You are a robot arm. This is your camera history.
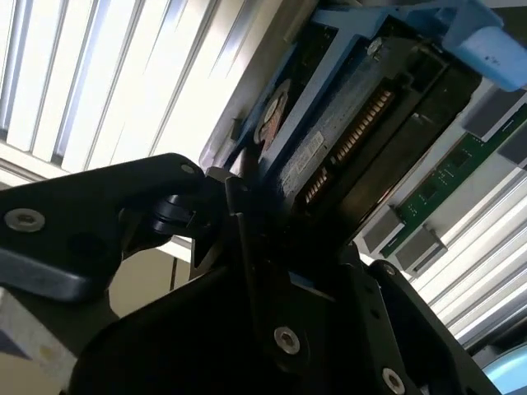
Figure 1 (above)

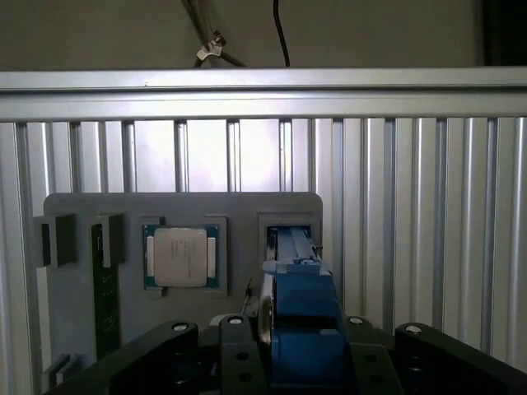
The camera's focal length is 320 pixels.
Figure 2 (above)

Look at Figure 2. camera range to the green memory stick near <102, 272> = 22cm
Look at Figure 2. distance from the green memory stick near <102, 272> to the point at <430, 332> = 21cm
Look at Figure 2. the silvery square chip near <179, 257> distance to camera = 23cm
